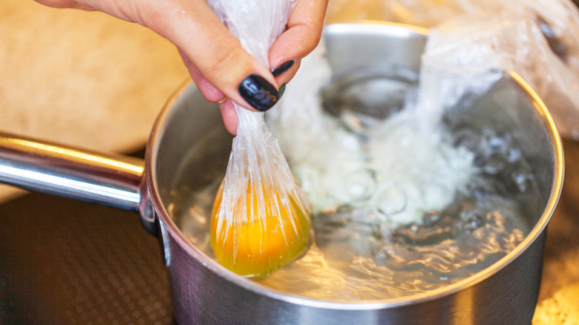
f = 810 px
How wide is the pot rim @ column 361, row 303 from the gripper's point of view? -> 15.5 centimeters
